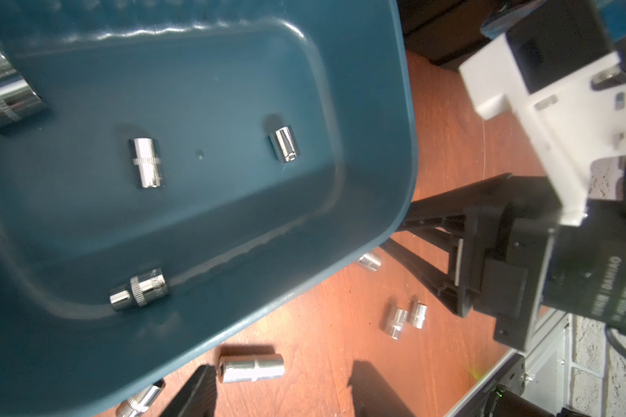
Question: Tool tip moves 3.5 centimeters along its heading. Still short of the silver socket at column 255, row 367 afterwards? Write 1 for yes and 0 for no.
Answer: 1

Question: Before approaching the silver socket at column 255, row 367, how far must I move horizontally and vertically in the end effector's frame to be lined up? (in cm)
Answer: Move the gripper 2.3 centimeters to the left and 8.1 centimeters down.

